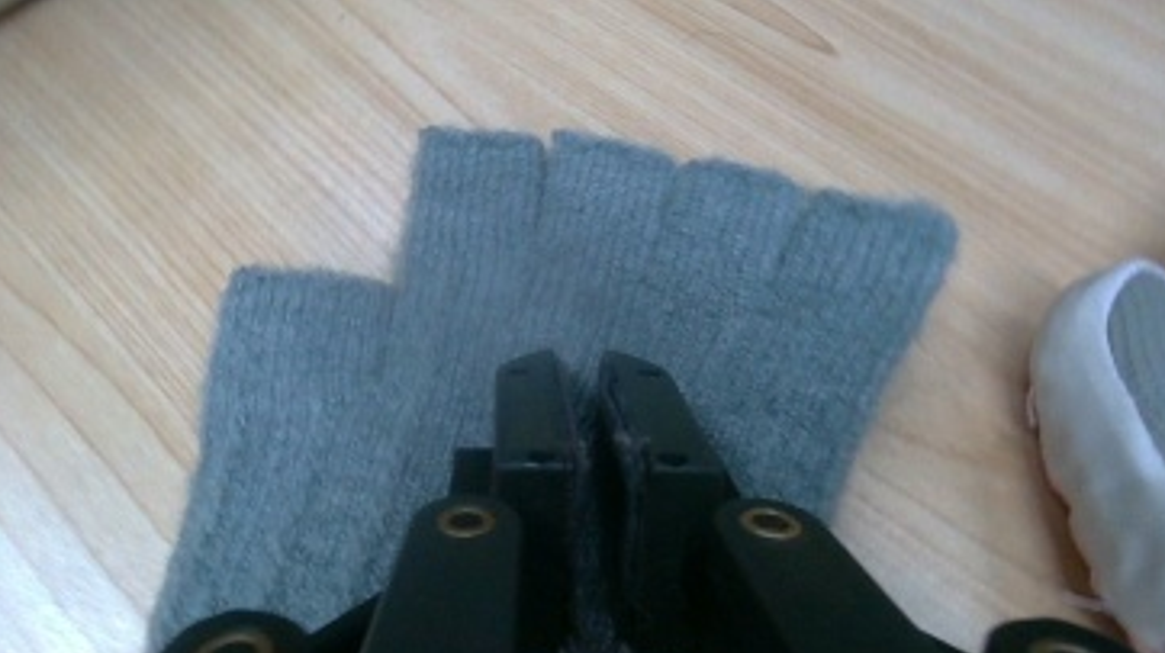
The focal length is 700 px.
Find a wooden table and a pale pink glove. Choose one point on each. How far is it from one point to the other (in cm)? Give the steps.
Wooden table: at (20, 368), depth ≈ 12.1 cm
Pale pink glove: at (1131, 429), depth ≈ 9.8 cm
Gap across the image ≈ 17.3 cm
Depth gap = 12.1 − 9.8 = 2.3 cm
Distance = √(gap across the image² + depth gap²) = √(17.3² + 2.3²) = 17.5 cm
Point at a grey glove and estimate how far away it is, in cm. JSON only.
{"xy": [664, 255], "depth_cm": 10.7}
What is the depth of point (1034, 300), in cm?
13.1
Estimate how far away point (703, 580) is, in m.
0.070
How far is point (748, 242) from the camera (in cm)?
10.6
